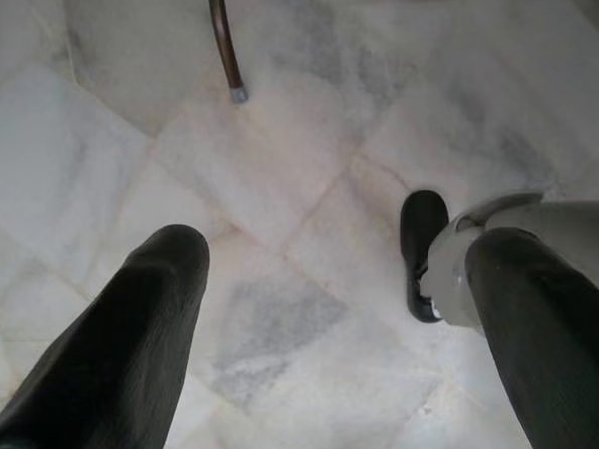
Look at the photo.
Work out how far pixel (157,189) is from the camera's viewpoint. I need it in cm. 63.5
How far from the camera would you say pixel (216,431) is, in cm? 64.3
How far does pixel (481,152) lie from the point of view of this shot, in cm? 57.2
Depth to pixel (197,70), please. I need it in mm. 615
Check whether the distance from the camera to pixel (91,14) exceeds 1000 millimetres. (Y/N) N
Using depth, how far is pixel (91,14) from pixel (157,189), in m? 0.284
